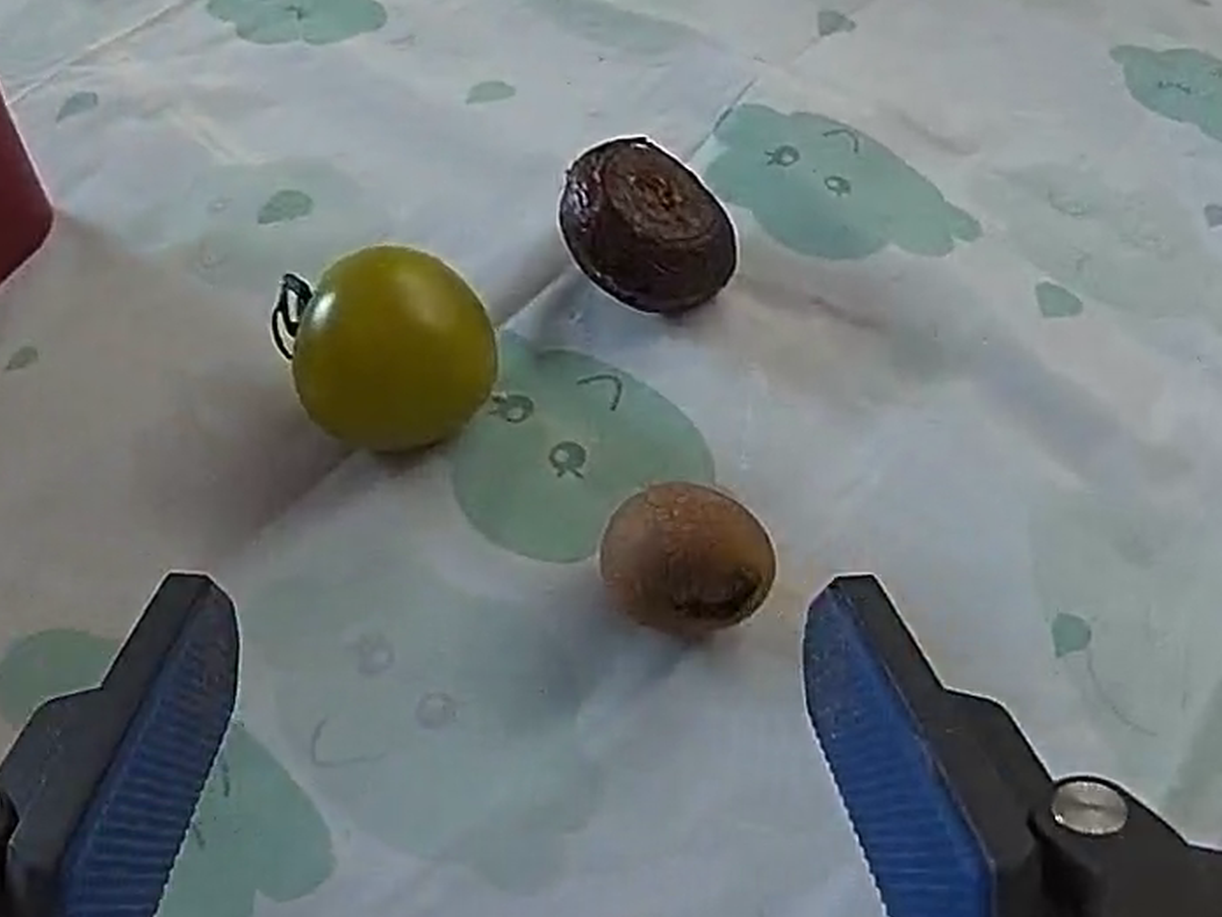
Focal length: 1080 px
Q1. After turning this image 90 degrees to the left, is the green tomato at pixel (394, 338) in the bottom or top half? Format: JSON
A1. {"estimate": "bottom"}

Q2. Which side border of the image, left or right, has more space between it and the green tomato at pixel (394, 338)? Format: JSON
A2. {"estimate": "right"}

